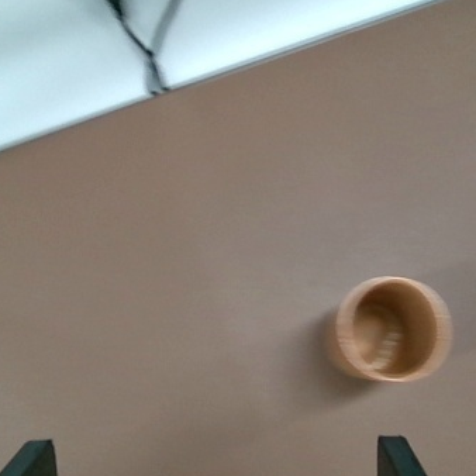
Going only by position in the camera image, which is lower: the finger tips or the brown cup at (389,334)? The finger tips are lower in the camera image.
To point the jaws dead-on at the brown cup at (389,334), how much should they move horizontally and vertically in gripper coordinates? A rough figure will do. The gripper should go 15 cm to the right and 7 cm down.
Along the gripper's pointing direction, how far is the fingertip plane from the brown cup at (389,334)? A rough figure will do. I'd say 36 cm.
